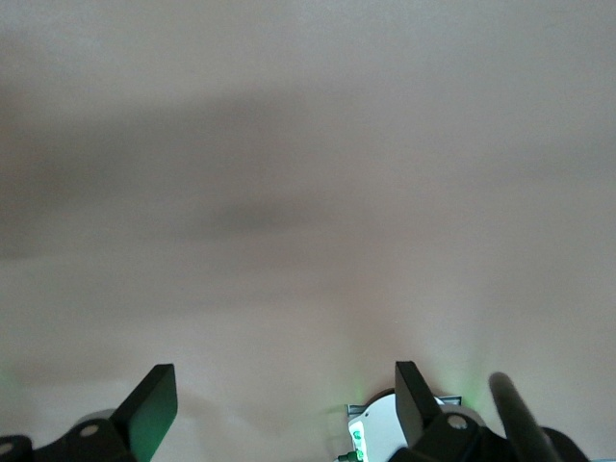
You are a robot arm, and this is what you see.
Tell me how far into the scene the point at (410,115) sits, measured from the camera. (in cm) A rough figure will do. It's 38 cm away.
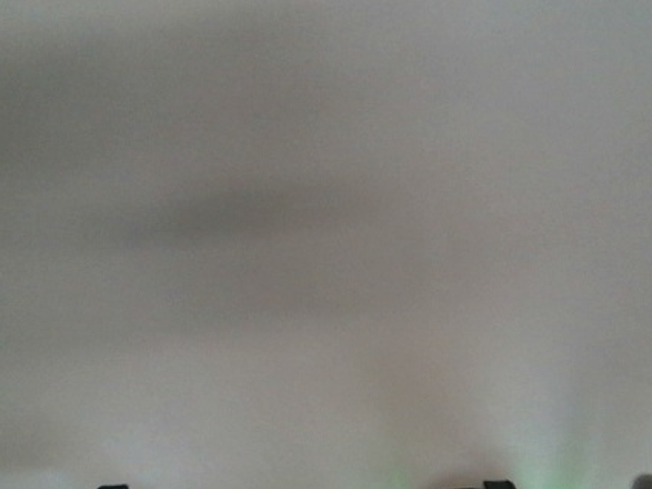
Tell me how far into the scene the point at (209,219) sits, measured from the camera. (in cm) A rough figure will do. It's 49 cm away.
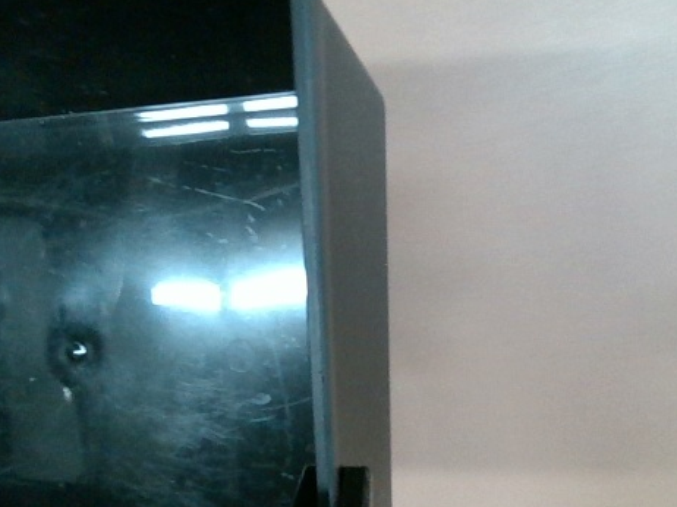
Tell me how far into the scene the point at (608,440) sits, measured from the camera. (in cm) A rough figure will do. It's 35 cm away.
